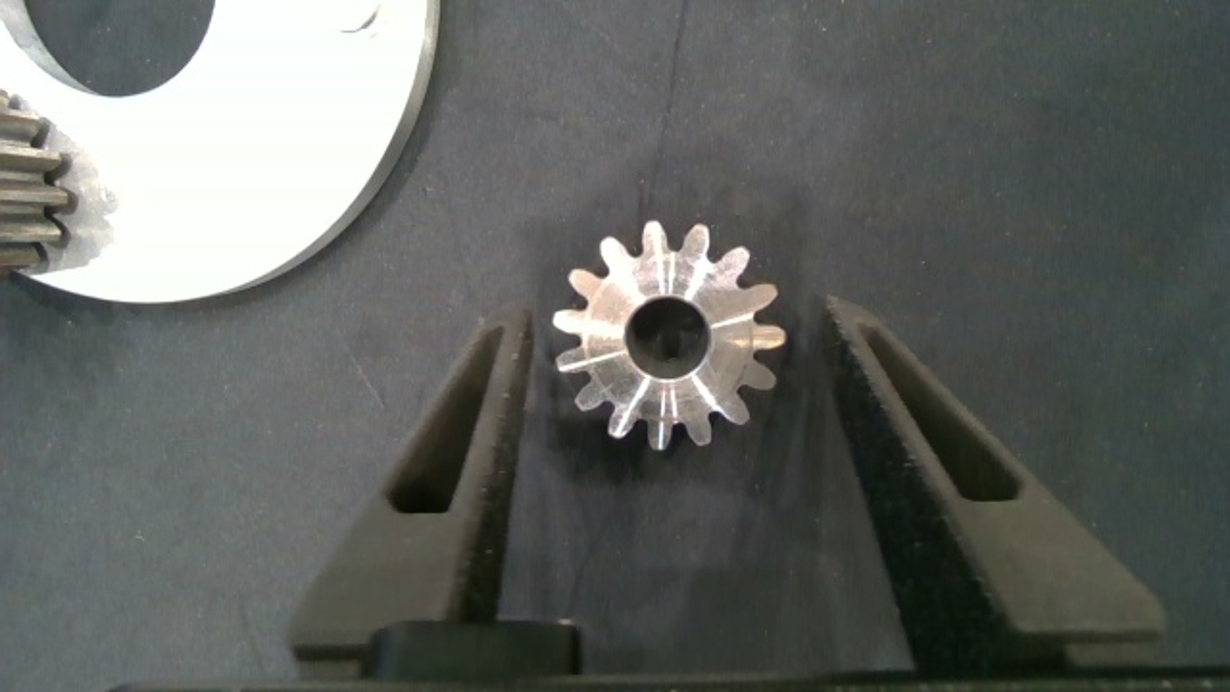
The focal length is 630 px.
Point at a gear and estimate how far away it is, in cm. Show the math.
Location: (667, 329)
Edge pixels: (590, 376), (764, 284)
Size in the image = sqrt((764 - 590)**2 + (376 - 284)**2) = 197 px
Physical size ~ 3.5 cm
Depth = focal length * physical size / size in the image = 630 * 3.5 / 197 = 11.2 cm
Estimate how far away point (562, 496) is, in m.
0.147
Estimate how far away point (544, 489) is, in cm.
14.7
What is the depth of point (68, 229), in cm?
13.8
